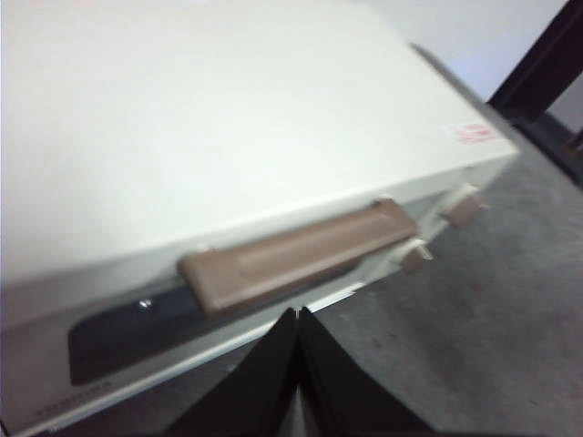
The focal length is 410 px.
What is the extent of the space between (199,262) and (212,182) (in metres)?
0.04

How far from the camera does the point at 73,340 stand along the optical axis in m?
0.18

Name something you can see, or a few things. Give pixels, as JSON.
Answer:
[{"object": "dark frame post", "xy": [547, 65]}]

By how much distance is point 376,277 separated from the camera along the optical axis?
0.43 meters

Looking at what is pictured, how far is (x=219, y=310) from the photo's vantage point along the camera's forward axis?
0.16 metres

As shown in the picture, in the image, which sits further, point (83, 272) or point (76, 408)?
point (76, 408)

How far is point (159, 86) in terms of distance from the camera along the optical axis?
212mm

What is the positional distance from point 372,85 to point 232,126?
135 mm

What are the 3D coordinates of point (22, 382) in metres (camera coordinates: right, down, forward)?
(-0.127, 0.076, 0.190)

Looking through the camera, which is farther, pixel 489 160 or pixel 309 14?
pixel 309 14

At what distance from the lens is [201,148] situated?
0.637 ft

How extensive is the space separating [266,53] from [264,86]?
0.131 ft

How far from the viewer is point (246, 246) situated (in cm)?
18.6

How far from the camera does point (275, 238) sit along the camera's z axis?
19.6 cm

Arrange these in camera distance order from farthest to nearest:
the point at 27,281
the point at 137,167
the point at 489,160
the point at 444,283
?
1. the point at 444,283
2. the point at 489,160
3. the point at 137,167
4. the point at 27,281

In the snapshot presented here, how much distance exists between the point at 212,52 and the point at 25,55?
3.90 inches

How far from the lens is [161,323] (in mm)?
225

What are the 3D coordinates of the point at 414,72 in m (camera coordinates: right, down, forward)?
(0.097, -0.122, 0.346)
